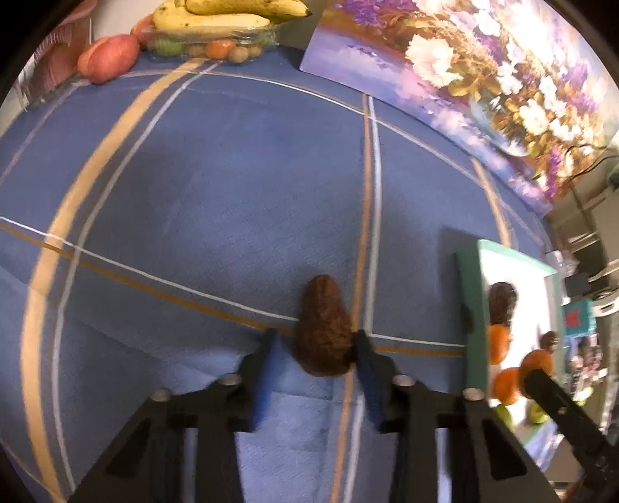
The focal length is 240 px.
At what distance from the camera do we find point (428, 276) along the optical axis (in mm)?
174

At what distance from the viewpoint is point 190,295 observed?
0.12 m

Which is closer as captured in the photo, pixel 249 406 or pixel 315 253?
pixel 249 406

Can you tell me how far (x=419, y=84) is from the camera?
218mm

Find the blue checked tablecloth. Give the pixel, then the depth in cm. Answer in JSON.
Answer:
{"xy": [193, 174], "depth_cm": 13.9}

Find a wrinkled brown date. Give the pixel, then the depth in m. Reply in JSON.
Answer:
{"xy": [323, 329], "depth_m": 0.113}

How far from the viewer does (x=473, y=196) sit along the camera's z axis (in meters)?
0.24

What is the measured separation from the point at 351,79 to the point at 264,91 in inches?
5.01

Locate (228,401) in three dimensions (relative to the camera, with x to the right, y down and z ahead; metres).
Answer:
(-0.028, 0.043, 0.068)

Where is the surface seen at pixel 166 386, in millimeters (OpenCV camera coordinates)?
(-79, 61, 99)

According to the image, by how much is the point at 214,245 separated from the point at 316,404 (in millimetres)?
109

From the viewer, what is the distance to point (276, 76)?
0.666 ft

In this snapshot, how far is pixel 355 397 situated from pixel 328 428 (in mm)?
26

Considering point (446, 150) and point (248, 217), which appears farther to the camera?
point (446, 150)

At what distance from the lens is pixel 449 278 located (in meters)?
0.18

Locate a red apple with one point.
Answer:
[108,57]

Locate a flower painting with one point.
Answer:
(483, 77)

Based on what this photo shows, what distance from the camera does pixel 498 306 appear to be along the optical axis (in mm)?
169

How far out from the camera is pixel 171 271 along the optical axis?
118 mm

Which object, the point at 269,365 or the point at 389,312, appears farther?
the point at 389,312

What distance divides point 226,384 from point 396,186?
196 millimetres
